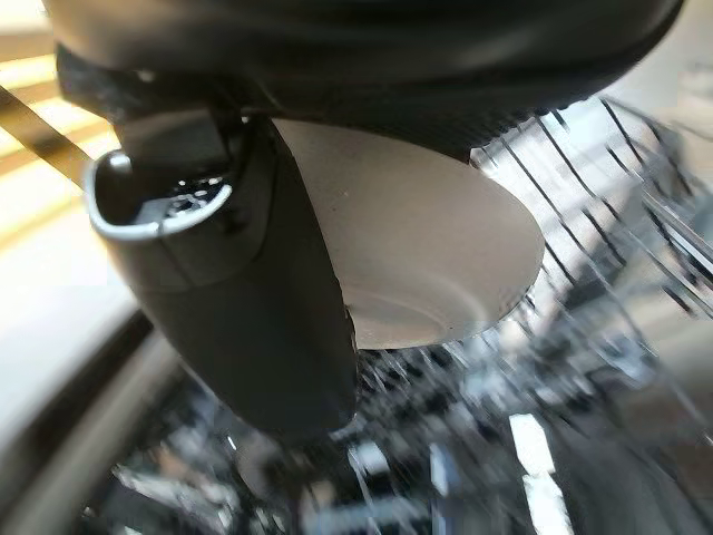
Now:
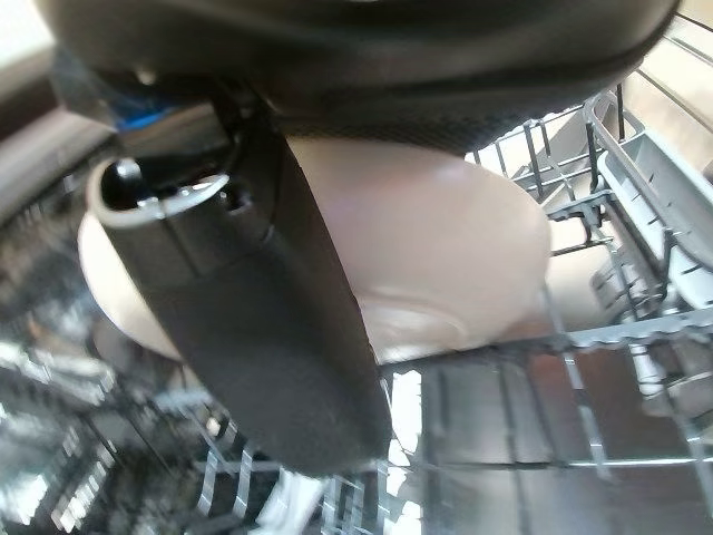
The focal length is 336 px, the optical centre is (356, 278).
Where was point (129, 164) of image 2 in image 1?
on the gripper
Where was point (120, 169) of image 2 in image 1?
on the gripper
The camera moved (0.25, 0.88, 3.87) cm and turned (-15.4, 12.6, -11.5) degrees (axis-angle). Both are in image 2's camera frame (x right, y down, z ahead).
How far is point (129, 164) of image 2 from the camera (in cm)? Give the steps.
Match in image 1: it moves with the camera, so can't triangulate
Estimated depth ≈ 5.4 cm
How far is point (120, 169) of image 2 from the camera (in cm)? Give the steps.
Match in image 1: it moves with the camera, so can't triangulate
Estimated depth ≈ 5.4 cm
